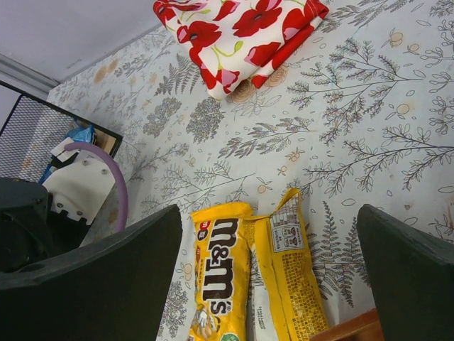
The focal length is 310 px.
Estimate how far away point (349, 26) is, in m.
0.287
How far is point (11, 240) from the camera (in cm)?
22.3
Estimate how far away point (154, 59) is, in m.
0.478
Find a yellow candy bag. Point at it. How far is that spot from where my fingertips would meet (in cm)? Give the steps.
Where the fingertips would meet: pixel (268, 211), depth ≈ 14.9 cm
Yellow candy bag: pixel (222, 266), depth ≈ 24.7 cm
Forward = object depth - fingertip depth = 24.7 - 14.9 = 9.8 cm
Right of the fingertips ≈ -3.8 cm
Down from the fingertips ≈ 5.6 cm
Straight-line distance = sqrt(forward^2 + right^2 + down^2) = sqrt(9.8^2 + (-3.8)^2 + 5.6^2) = 11.9 cm
